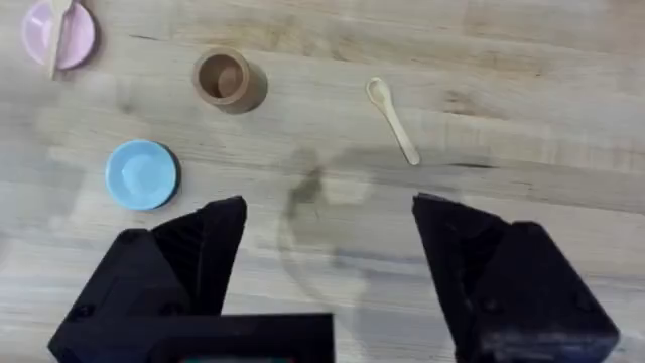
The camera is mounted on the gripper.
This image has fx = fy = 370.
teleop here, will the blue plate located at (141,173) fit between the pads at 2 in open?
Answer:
no
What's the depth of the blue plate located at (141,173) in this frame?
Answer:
approximately 16.5 in
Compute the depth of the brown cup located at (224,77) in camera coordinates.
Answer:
approximately 16.1 in
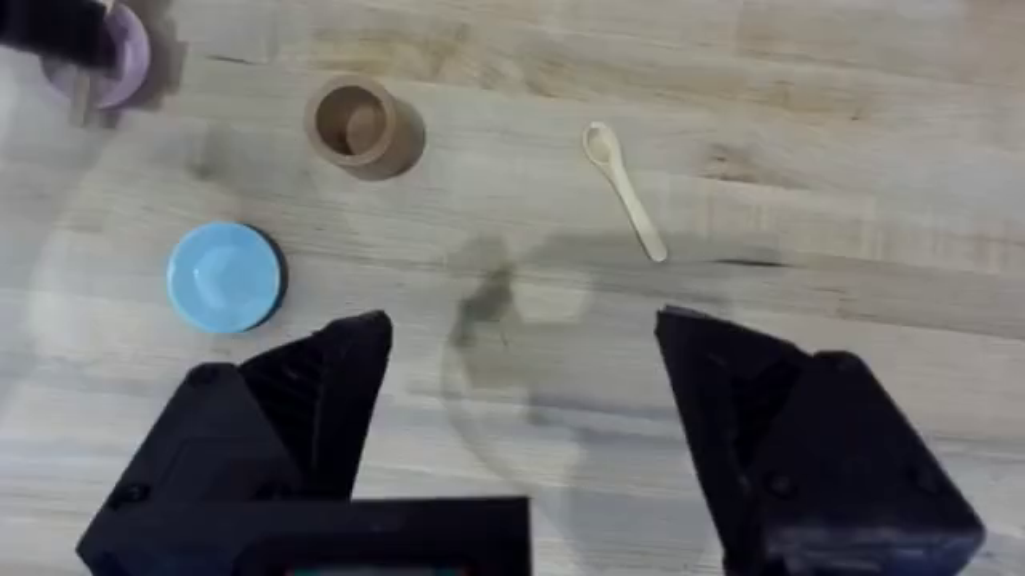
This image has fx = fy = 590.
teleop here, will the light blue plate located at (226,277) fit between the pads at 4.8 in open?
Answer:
yes
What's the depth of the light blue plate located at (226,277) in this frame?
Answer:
approximately 16.5 in
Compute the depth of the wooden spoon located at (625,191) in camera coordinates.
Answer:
approximately 16.7 in
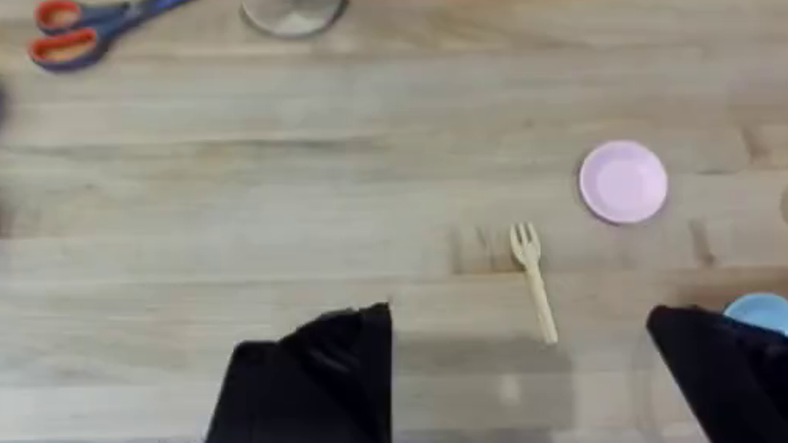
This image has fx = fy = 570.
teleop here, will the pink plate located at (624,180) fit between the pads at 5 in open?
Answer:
yes
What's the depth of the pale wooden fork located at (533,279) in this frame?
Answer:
approximately 20.2 in
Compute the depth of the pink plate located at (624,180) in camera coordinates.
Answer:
approximately 20.8 in
